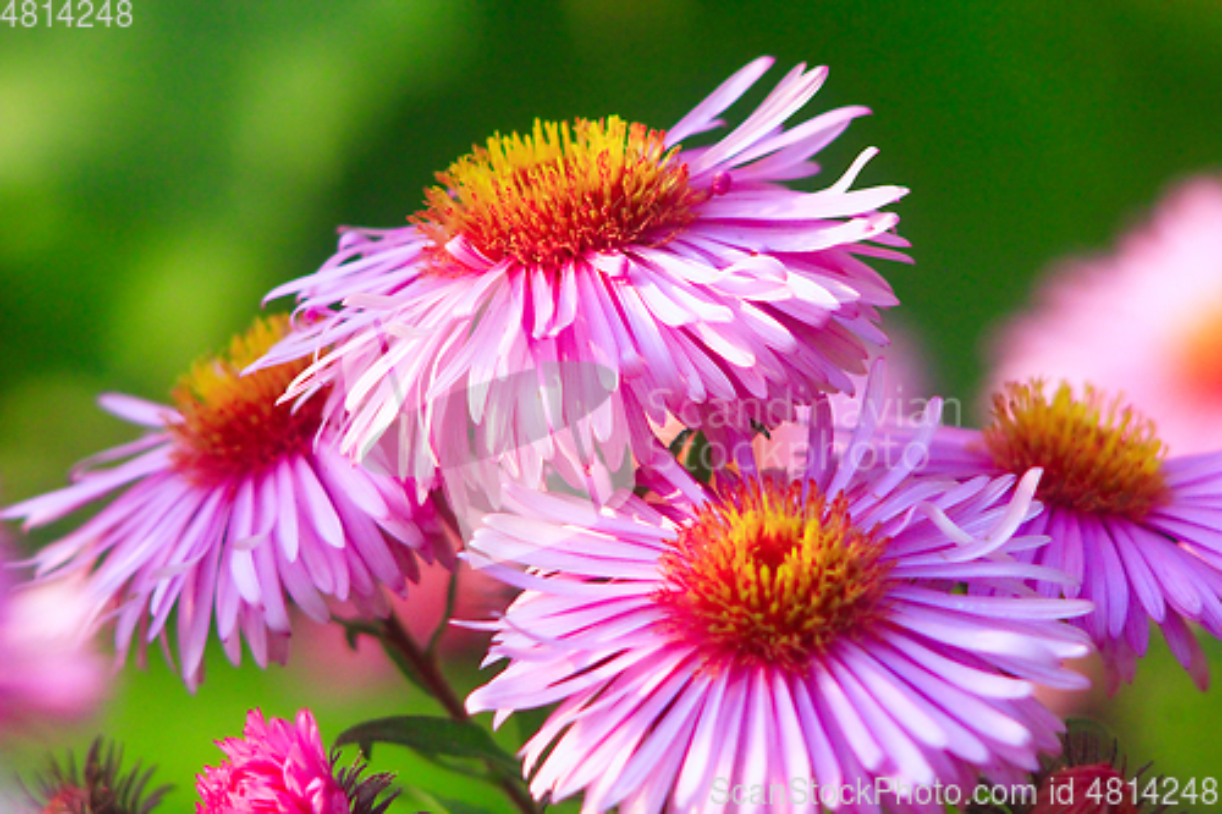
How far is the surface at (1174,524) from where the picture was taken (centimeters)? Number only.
10.3
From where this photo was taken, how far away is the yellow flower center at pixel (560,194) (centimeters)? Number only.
9.9
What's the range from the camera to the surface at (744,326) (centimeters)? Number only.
8.7
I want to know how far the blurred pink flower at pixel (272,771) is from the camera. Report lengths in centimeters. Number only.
8.7
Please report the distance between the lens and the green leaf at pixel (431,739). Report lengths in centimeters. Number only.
9.6
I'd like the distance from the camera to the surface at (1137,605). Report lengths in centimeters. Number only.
9.3
